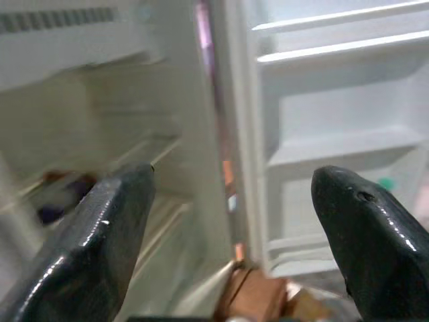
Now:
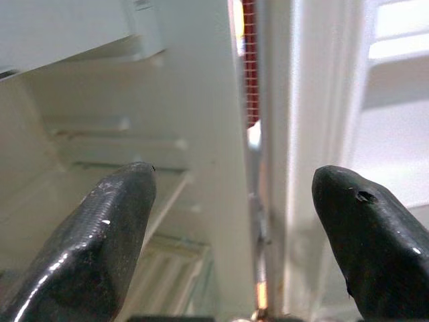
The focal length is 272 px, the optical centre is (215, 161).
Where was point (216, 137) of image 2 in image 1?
[194, 113]
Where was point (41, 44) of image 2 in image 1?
[106, 49]
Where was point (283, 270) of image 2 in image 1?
[244, 216]
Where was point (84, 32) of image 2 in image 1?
[123, 46]
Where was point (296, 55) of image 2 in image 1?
[232, 60]
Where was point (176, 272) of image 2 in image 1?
[168, 209]
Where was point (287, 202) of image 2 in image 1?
[239, 157]
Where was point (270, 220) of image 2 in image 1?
[232, 173]
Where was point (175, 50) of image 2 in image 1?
[170, 59]
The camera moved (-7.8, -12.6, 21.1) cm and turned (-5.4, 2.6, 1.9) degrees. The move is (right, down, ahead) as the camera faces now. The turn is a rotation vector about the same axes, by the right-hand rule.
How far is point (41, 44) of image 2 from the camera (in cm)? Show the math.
In image 1: (106, 49)
Lens distortion: small
With the camera's turn undone = (106, 49) rotated by (5.4, -2.6, -1.9) degrees = (82, 19)
Disparity in x = 82 − 41 = 41 px
Pixels from centre = 82 − 215 = -133 px
Depth = (focal length × move right − pixels from centre × move ahead) / disparity = (272 × (-7.8) − (-133) × 21.1) / 41 = (-2121.6 − (-2806.3)) / 41 = 684.7 / 41 = 16.7 cm
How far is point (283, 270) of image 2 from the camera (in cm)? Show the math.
In image 1: (244, 216)
Lens distortion: small
With the camera's turn undone = (244, 216) rotated by (5.4, -2.6, -1.9) degrees = (233, 189)
Disparity in y = 189 − 270 = -81 px
Pixels from centre = 189 − 161 = 28 px
Depth = (focal length × move down − pixels from centre × move ahead) / disparity = (272 × (-12.6) − 28 × 21.1) / (-81) = (-3427.2 − 590.8) / (-81) = -4018 / (-81) = 49.6 cm
